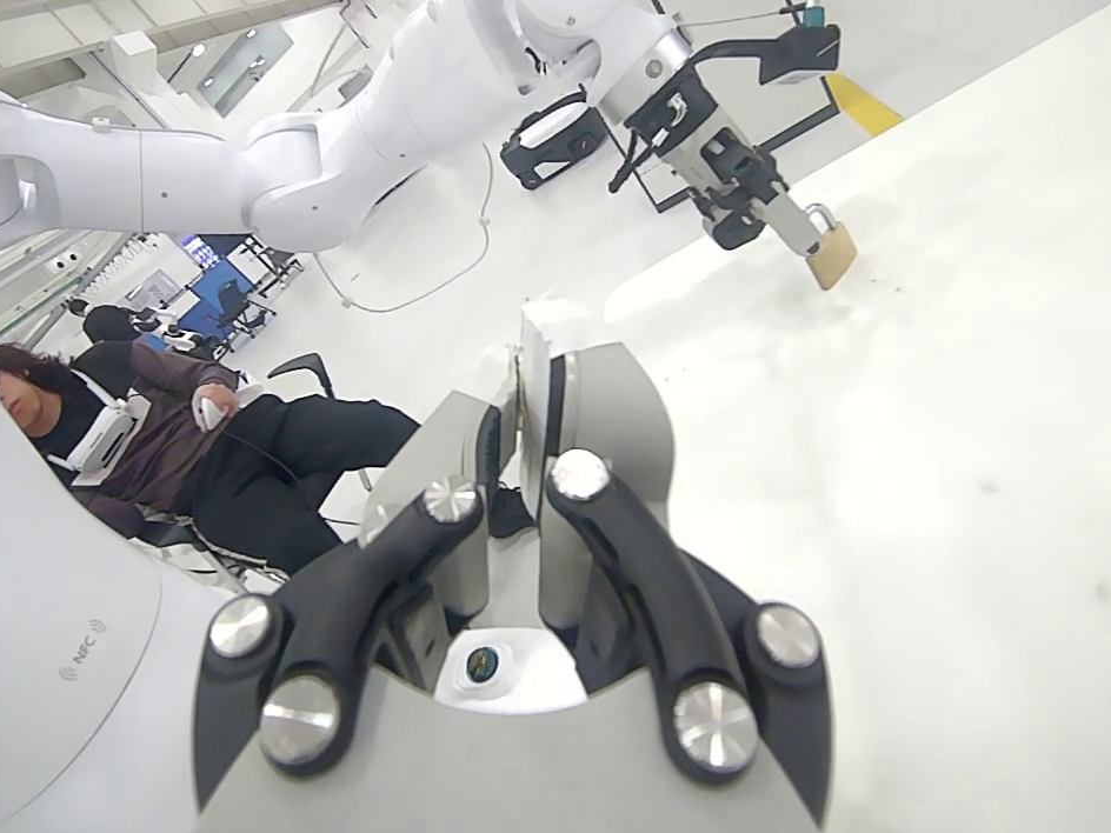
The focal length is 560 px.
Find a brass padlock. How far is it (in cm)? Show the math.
Location: (836, 252)
Edges: (829, 210), (833, 288)
Span in the image = √((833 − 829)² + (288 − 210)²) = 78 px
Physical span ≈ 6.2 cm
Depth = focal length × physical span / span in the image = 560 × 6.2 / 78 = 44.5 cm
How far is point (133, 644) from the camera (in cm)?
37.4
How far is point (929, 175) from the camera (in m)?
0.46
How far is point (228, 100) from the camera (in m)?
5.25
